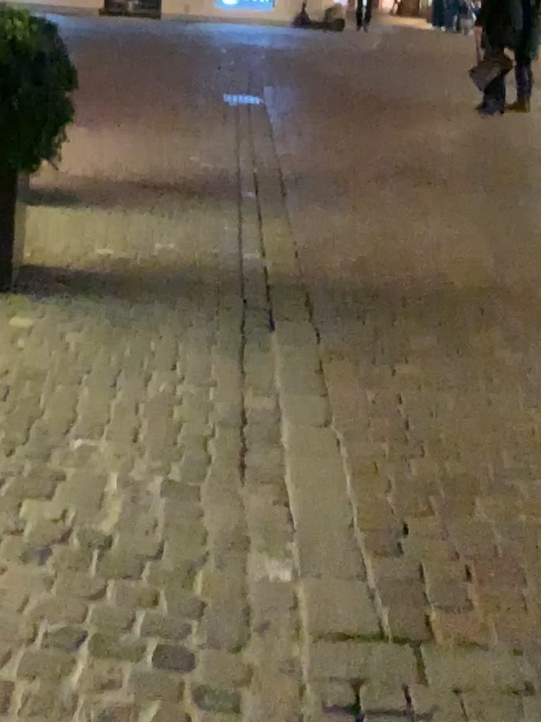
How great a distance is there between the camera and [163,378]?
3.98 metres

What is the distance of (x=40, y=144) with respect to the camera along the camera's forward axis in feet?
15.2

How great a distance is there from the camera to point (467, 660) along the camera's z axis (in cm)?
255

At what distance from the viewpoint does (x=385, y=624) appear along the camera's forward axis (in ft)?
8.73

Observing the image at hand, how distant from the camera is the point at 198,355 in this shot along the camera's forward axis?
423 cm

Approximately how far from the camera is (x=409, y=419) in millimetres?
3804

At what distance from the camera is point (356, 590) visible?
2790 mm

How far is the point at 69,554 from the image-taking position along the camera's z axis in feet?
9.10
